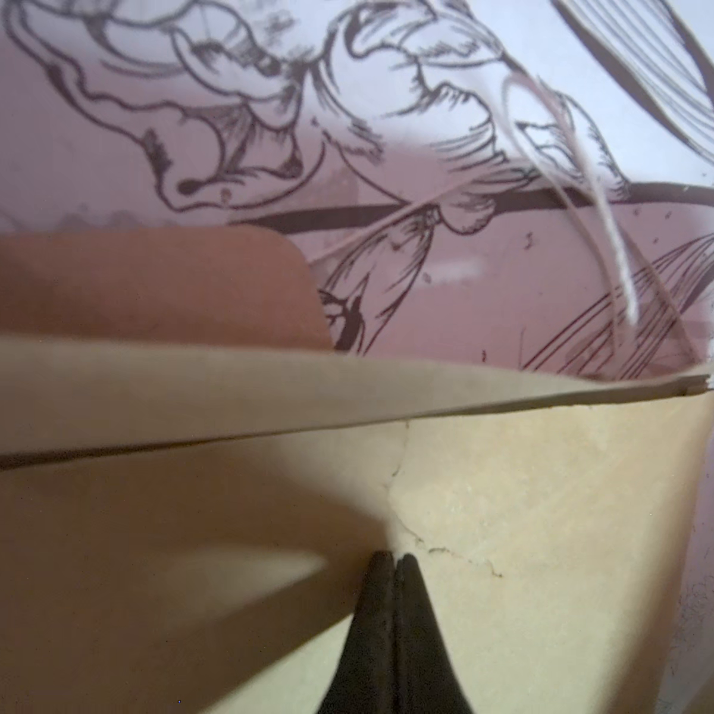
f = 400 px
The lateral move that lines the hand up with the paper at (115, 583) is 4.9 centimeters left.
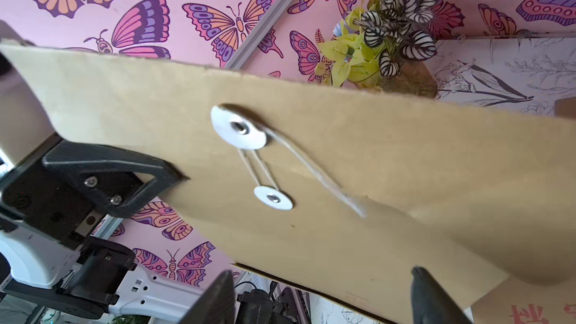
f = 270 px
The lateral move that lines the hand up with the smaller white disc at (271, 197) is 3.1 centimeters left.
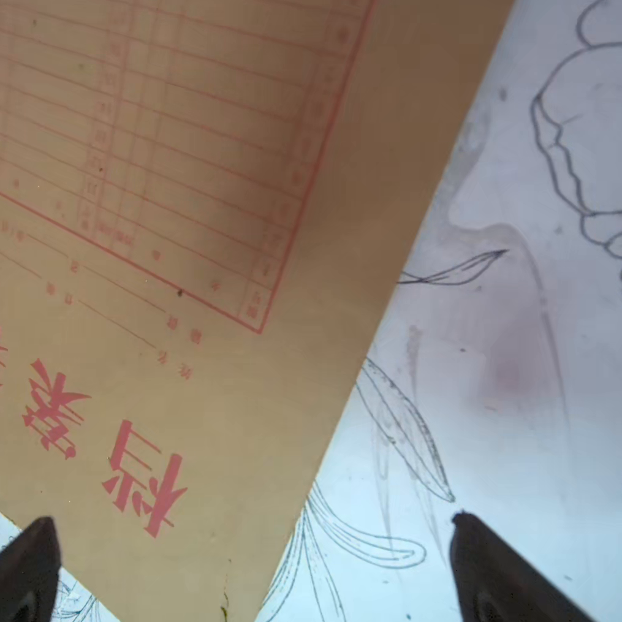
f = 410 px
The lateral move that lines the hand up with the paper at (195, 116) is 2.2 centimeters left.
